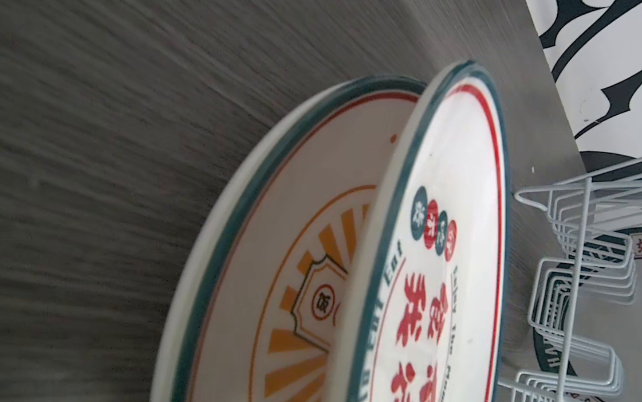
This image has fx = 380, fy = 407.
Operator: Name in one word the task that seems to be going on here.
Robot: Stacking
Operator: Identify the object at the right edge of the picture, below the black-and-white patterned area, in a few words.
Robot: A white wire rack
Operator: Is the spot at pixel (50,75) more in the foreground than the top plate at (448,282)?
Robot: yes
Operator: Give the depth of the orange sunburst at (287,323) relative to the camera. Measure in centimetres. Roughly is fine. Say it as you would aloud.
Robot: thirteen centimetres
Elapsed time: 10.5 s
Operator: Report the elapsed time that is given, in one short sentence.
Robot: The elapsed time is 10.5 s.
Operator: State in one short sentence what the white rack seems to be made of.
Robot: It seems to be made of coated metal wire.
